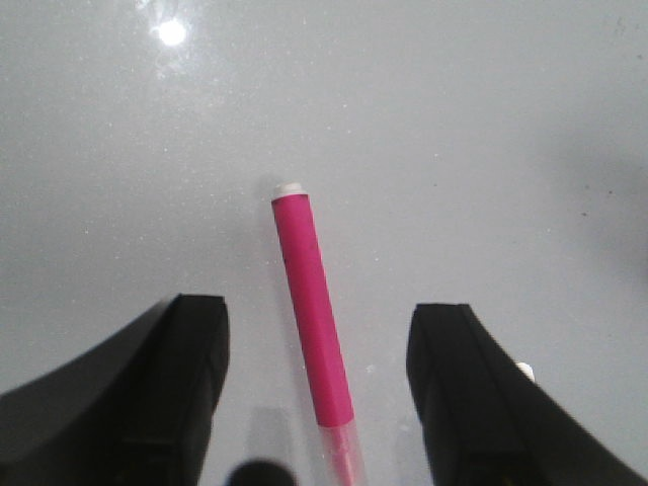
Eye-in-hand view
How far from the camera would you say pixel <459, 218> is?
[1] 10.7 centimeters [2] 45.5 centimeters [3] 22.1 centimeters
3
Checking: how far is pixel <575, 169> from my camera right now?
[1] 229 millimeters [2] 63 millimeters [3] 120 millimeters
1
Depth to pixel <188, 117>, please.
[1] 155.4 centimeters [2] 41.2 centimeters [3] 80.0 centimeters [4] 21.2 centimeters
4
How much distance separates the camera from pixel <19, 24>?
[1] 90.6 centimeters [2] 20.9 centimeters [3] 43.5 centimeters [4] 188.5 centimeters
2
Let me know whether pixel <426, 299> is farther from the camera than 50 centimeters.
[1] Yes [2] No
2
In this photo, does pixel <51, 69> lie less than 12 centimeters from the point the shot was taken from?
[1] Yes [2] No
2
